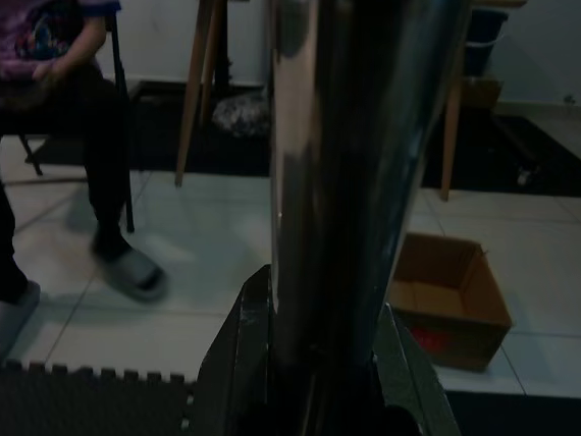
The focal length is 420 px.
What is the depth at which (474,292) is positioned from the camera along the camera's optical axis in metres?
1.01

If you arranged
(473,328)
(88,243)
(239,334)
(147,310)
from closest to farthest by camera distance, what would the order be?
(239,334)
(473,328)
(147,310)
(88,243)

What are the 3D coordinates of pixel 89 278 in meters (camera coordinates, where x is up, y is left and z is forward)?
(-0.161, 0.532, 1.063)

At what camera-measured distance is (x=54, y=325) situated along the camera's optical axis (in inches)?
36.65

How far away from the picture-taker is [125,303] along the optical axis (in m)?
1.00

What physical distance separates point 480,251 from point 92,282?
3.252ft

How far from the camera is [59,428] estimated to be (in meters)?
0.73

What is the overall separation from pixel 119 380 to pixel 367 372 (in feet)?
2.90

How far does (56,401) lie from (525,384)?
978 millimetres

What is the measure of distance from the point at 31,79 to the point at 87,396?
67.1cm

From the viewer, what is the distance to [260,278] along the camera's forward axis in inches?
3.36

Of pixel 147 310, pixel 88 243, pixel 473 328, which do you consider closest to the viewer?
pixel 473 328

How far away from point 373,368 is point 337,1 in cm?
5.3

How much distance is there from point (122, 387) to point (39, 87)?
653 mm

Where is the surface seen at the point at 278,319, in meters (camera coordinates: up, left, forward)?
(-0.015, 0.002, 0.061)

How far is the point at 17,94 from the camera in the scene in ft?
2.77

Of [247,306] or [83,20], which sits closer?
[247,306]

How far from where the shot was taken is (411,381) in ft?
0.21

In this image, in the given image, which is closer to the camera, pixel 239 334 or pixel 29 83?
pixel 239 334

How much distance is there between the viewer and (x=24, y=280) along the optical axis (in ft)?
3.19

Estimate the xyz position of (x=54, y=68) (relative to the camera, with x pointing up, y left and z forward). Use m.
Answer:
(0.339, 0.536, 0.917)

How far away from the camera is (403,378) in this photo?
0.211 ft
